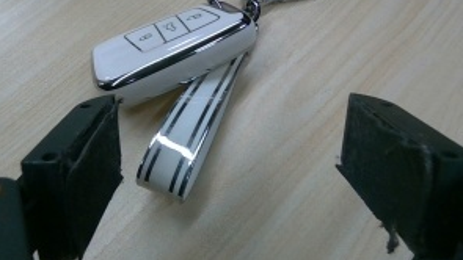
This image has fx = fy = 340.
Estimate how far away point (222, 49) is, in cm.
12.9
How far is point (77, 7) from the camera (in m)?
0.178
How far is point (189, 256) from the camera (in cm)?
11.7
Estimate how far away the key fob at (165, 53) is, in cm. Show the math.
Real size ≈ 6.4 cm
Endpoints: (95, 82), (252, 19)
Apparent size = √((252 - 95)² + (82 - 19)²) = 169 px
Depth = focal length · real size / apparent size = 340 · 6.4 / 169 = 12.9 cm
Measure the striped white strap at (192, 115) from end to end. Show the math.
Real size ≈ 4.9 cm
Endpoints: (160, 190), (212, 71)
Apparent size = √((212 - 160)² + (190 - 71)²) = 130 px
